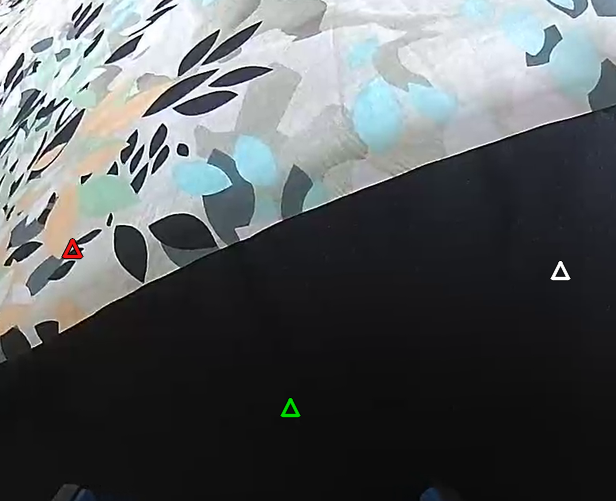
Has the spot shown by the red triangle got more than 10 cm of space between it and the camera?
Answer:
Yes.
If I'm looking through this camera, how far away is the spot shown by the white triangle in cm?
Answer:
12.3
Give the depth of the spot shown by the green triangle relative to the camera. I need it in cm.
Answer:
13.1
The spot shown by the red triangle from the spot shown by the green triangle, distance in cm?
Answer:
15.2
